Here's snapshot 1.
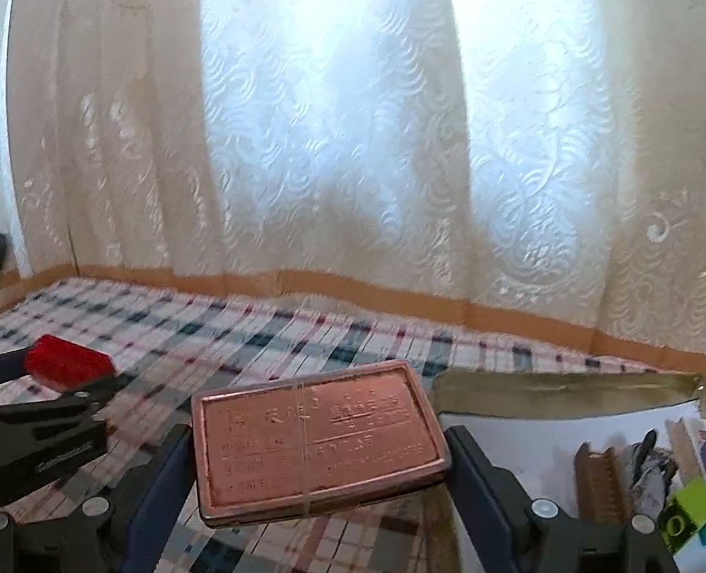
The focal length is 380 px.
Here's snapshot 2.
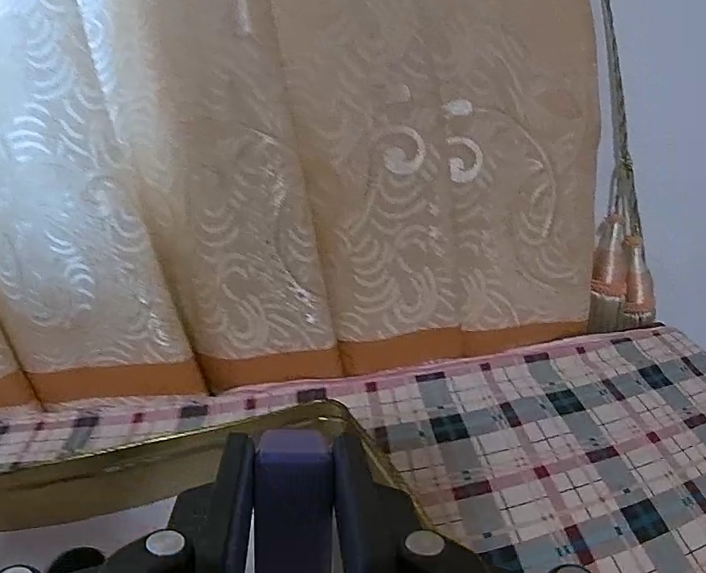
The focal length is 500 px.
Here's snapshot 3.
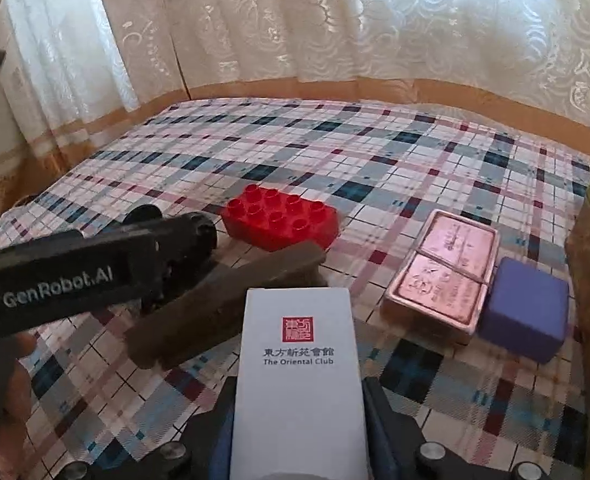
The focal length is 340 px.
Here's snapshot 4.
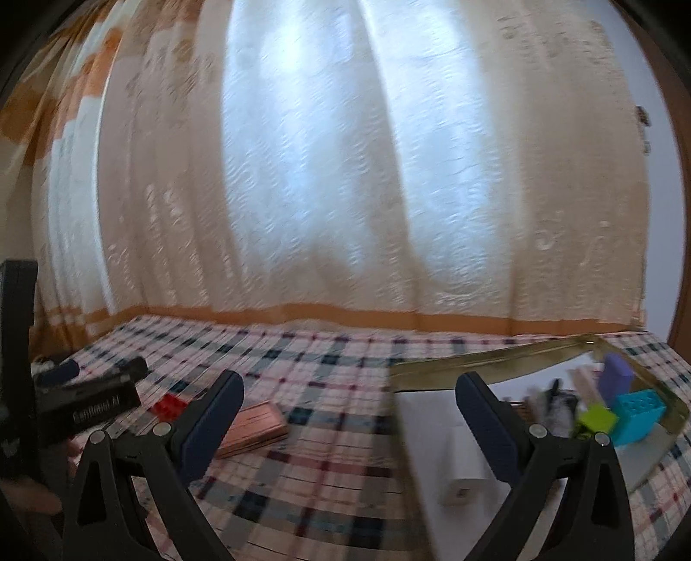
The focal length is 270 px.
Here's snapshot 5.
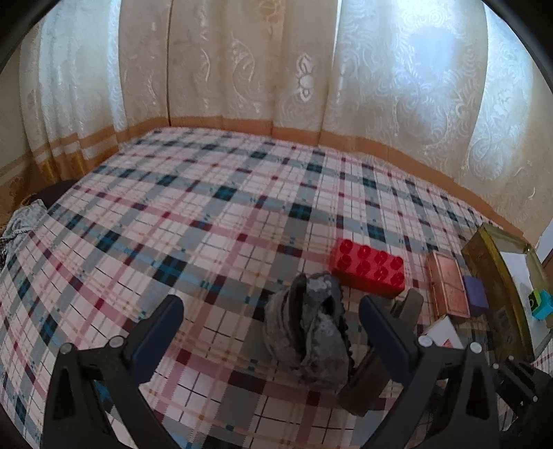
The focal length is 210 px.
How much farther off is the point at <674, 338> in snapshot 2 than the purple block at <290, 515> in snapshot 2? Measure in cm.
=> 25.0 cm
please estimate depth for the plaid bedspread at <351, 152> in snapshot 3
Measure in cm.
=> 28.1 cm
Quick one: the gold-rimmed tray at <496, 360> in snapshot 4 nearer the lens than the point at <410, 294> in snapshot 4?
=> yes
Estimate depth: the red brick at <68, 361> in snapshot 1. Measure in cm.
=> 18.2 cm
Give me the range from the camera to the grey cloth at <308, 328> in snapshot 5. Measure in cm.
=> 10.1 cm
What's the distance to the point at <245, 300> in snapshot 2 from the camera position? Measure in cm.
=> 32.7 cm
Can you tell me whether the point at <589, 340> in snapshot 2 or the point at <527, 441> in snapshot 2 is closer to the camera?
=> the point at <527, 441> in snapshot 2
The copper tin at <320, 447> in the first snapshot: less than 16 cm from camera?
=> yes
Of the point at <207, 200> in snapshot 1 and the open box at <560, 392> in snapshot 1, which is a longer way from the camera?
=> the point at <207, 200> in snapshot 1
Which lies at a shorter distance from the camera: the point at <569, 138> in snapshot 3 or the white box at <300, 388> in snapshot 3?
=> the white box at <300, 388> in snapshot 3
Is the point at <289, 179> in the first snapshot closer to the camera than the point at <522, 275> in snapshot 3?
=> no
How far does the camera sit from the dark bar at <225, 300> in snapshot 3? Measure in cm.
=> 14.0 cm
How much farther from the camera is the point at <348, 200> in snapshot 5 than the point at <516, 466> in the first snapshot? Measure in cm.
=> 3.2 cm
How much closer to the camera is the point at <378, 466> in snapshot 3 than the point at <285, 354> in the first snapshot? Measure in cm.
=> 26.2 cm
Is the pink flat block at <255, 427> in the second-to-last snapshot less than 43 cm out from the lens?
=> yes
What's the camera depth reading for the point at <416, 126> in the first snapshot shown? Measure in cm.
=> 31.4 cm
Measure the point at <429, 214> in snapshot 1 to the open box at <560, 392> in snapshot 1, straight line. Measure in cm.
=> 19.7 cm
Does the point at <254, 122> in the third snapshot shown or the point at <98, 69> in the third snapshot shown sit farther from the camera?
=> the point at <98, 69> in the third snapshot shown
